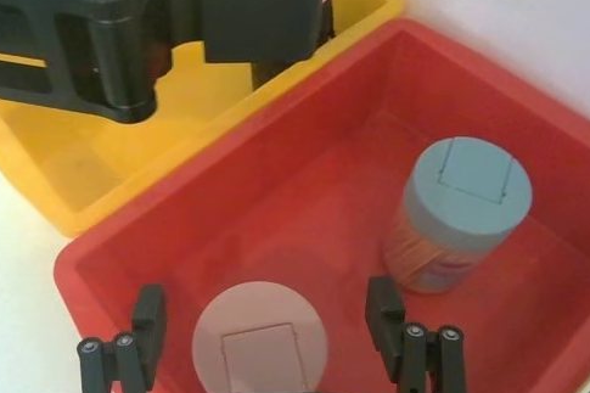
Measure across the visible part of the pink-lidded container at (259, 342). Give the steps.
Actual size ≈ 4.9 cm
Edges: (193, 343), (325, 333)
Size in pixels = √((325 - 193)² + (343 - 333)²) = 132 px
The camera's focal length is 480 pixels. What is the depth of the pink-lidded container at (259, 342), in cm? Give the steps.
Depth = focal length × actual size / size in pixels = 480 × 4.9 / 132 = 17.8 cm
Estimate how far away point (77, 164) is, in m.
0.322
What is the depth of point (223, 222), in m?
0.280
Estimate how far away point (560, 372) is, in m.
0.174
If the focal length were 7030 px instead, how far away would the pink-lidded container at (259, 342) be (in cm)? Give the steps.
Depth = focal length × actual size / size in pixels = 7030 × 4.9 / 132 = 261.0 cm
